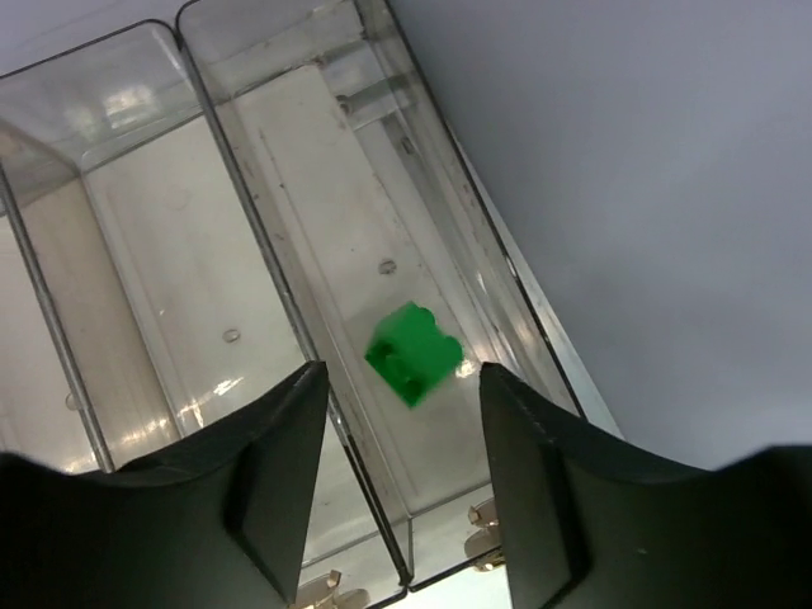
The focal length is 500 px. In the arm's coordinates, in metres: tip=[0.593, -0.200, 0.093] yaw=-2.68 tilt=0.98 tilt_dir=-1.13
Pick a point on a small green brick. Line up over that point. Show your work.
Small green brick: pixel (410, 352)
Where the gripper would land: (400, 369)
Offset right in the image ≈ 0.004 m
Offset up in the image ≈ 0.008 m
Image right, in the arm's axes = (cos(yaw), sin(yaw)) = (cos(-2.68), sin(-2.68)) = (-0.895, -0.445)
Image up, in the arm's axes = (-sin(yaw), cos(yaw)) = (0.445, -0.895)
Move = offset right * image right + offset up * image up = 0.004 * (-0.895, -0.445) + 0.008 * (0.445, -0.895) = (0.000, -0.009) m
Target = tip + move = (0.593, -0.200) + (0.000, -0.009) = (0.593, -0.209) m
Distance to move = sqrt(0.000^2 + (-0.009)^2) = 0.009 m
Lined up to begin with (within 0.02 m)? 0.009 < 0.02, so yes
